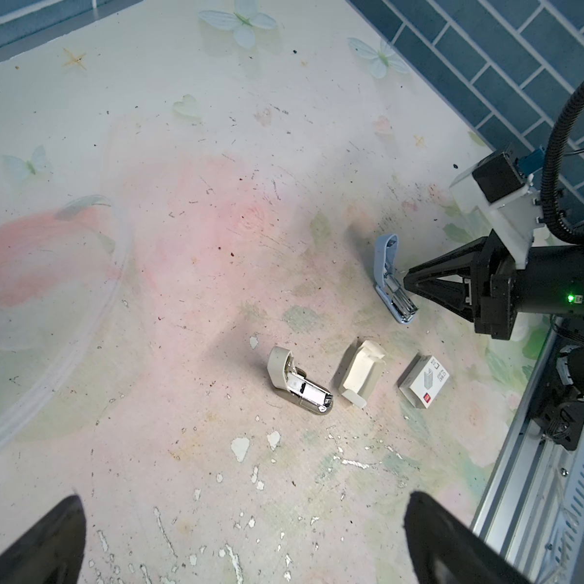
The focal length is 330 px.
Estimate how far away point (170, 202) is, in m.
0.37
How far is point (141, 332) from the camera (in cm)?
32.4
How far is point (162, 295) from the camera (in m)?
0.34
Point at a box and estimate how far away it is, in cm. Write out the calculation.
Position in the image: (422, 384)
Edges: (410, 401), (439, 362)
Span in the image = sqrt((439 - 410)^2 + (401 - 362)^2) = 49 px
Actual span ≈ 5.8 cm
Distance from the camera = focal length * actual span / span in the image = 330 * 5.8 / 49 = 39.1 cm
